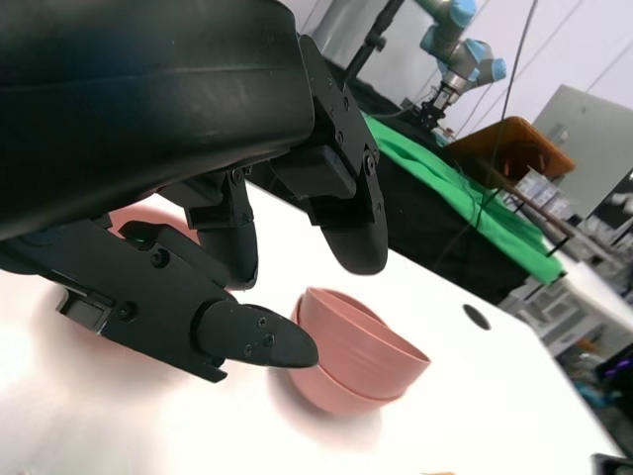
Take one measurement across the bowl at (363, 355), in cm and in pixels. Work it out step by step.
Actual size ≈ 10.4 cm
Edges: (300, 301), (405, 388)
Size in the image = √((405 - 300)² + (388 - 301)²) = 136 px
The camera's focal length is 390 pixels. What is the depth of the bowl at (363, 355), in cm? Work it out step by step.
Depth = focal length × actual size / size in the image = 390 × 10.4 / 136 = 29.8 cm
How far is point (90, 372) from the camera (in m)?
0.244
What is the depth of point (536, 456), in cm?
45.0
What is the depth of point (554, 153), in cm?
106.1
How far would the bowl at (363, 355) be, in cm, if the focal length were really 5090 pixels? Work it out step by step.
Depth = focal length × actual size / size in the image = 5090 × 10.4 / 136 = 389.2 cm
